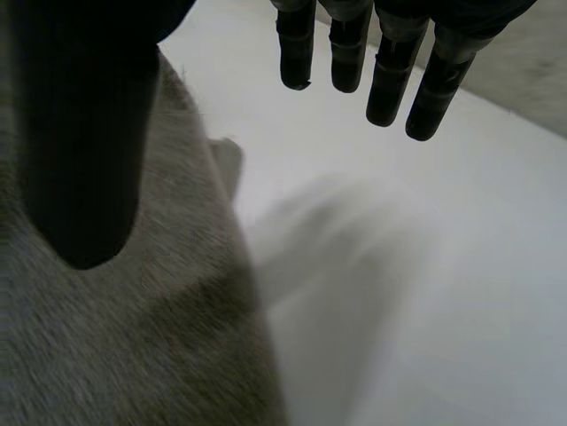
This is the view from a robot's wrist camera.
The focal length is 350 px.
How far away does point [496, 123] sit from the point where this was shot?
I'd estimate 0.517 m.

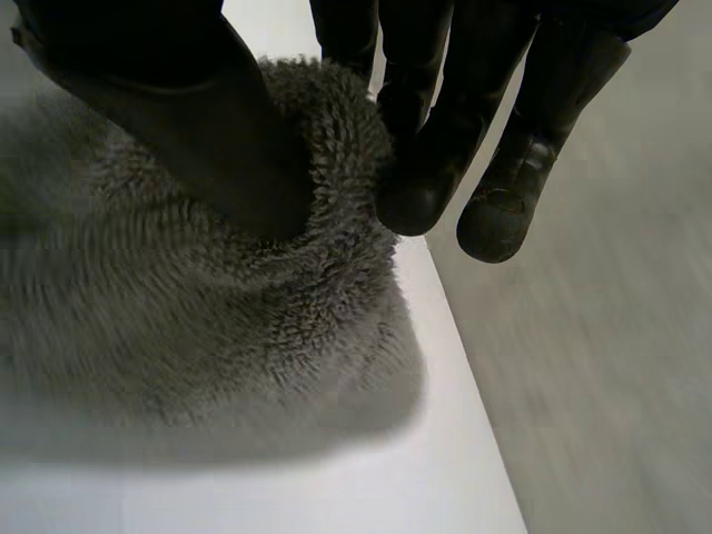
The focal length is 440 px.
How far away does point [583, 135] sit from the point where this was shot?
I'd estimate 0.632 m.

